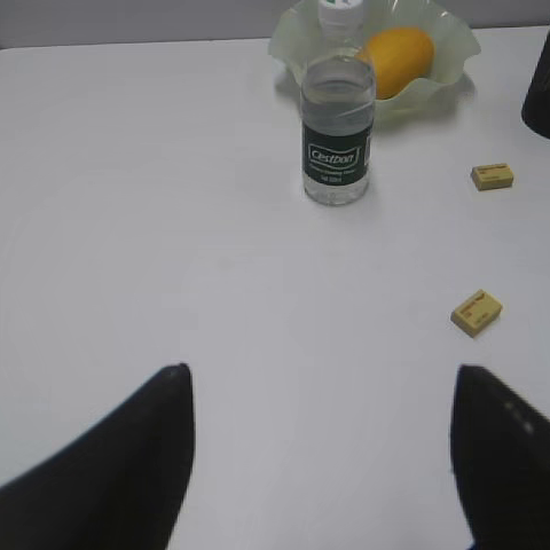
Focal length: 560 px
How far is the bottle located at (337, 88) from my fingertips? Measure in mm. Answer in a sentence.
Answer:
The distance from the fingertips to the bottle located at (337, 88) is 325 mm.
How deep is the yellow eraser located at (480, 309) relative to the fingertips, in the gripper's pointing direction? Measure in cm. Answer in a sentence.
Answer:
Only counting the approach direction, the yellow eraser located at (480, 309) is forward of the fingertip plane by 25.6 cm.
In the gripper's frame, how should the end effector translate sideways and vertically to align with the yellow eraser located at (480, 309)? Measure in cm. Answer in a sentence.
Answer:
The in-plane displacement from the gripper axis to the yellow eraser located at (480, 309) amounts to 11.5 cm right and 10.1 cm down.
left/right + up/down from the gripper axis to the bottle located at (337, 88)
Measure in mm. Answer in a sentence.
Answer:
To line the gripper up with the bottle located at (337, 88) in its own frame, it should move 15 mm right and 43 mm up.
